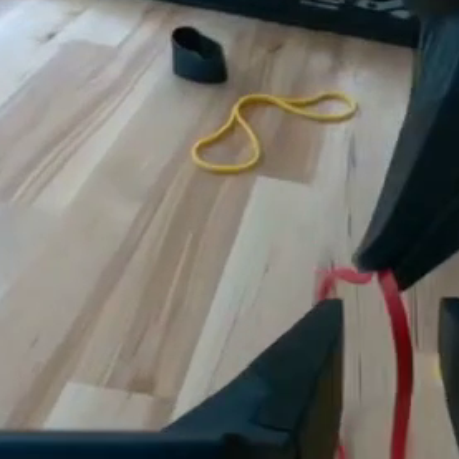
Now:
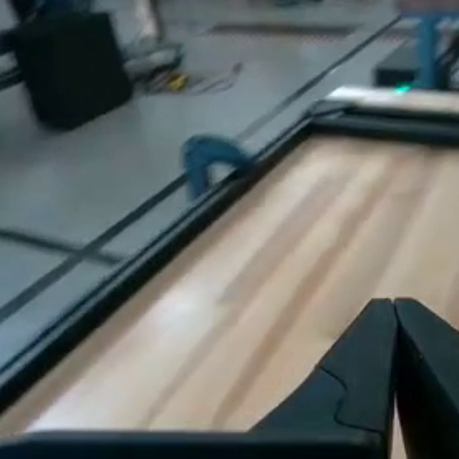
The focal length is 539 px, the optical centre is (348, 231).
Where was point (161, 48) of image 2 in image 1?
out of view
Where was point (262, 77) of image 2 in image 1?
out of view
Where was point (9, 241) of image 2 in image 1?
out of view
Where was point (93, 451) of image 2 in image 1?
on the gripper
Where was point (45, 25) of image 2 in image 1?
out of view
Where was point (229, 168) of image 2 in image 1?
out of view
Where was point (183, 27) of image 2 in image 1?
out of view
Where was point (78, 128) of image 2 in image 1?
out of view
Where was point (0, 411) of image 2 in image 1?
out of view
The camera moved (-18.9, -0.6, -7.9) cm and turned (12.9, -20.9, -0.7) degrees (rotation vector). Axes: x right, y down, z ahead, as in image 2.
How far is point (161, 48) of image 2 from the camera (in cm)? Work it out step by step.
In image 1: out of view, so can't triangulate
Estimated depth ≈ 411.7 cm
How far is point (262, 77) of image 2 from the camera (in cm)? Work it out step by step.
In image 1: out of view, so can't triangulate
Estimated depth ≈ 393.3 cm
